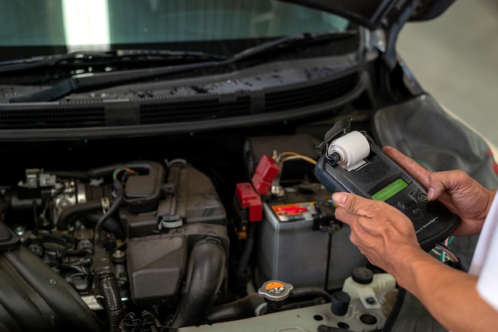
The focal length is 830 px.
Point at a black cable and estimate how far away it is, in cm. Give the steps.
Pixel: (110, 209)
Opposite edges: (94, 242), (122, 185)
Apparent size = sqrt((122 - 94)^2 + (242 - 185)^2) = 64 px
Real size ≈ 10.7 cm
Depth = focal length * real size / apparent size = 830 * 10.7 / 64 = 138.8 cm
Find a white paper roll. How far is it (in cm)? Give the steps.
Pixel: (350, 148)
Opposite edges: (328, 154), (368, 143)
Apparent size = sqrt((368 - 328)^2 + (154 - 143)^2) = 41 px
Real size ≈ 5.9 cm
Depth = focal length * real size / apparent size = 830 * 5.9 / 41 = 119.4 cm
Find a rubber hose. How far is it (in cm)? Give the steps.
Pixel: (200, 283)
Opposite edges: (186, 326), (213, 240)
Apparent size = sqrt((213 - 186)^2 + (326 - 240)^2) = 90 px
Real size ≈ 14.2 cm
Depth = focal length * real size / apparent size = 830 * 14.2 / 90 = 131.0 cm
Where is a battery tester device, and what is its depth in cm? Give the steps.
Pixel: (381, 182)
Opposite edges: (324, 139), (451, 233)
Apparent size = sqrt((451 - 324)^2 + (233 - 139)^2) = 158 px
Real size ≈ 23.0 cm
Depth = focal length * real size / apparent size = 830 * 23.0 / 158 = 120.8 cm
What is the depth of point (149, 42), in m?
1.605
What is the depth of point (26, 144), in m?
1.451
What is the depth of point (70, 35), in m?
1.543
